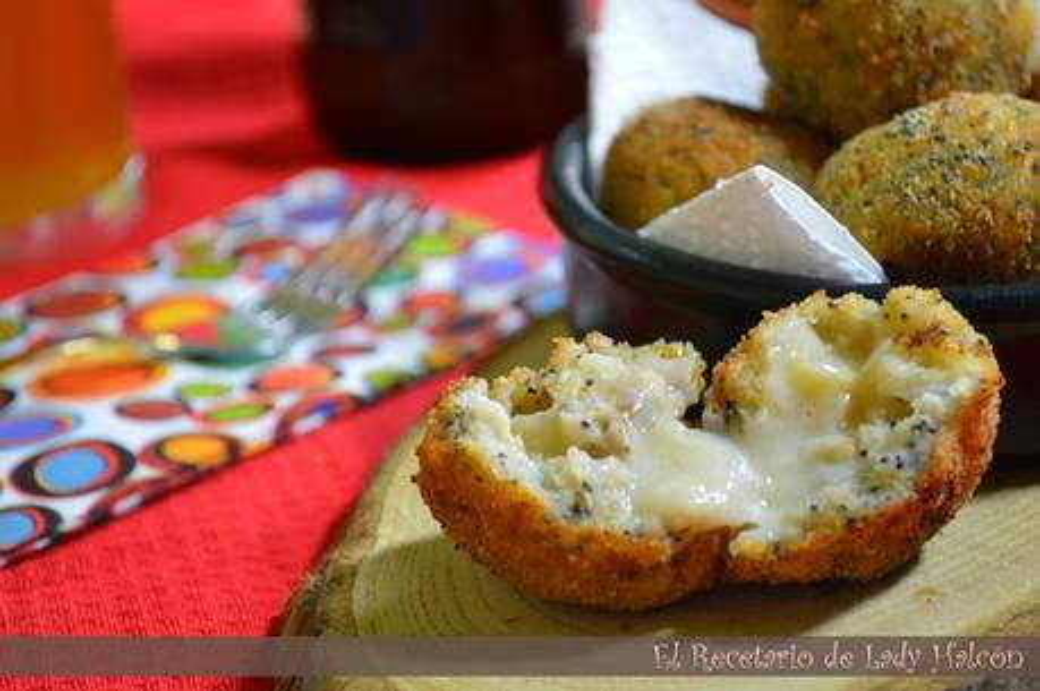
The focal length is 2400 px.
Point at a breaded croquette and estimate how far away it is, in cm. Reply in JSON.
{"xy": [728, 483], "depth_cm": 35.1}
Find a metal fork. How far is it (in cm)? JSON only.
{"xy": [311, 286], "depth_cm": 49.9}
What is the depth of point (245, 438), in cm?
43.8
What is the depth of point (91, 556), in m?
0.405
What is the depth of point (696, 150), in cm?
42.2
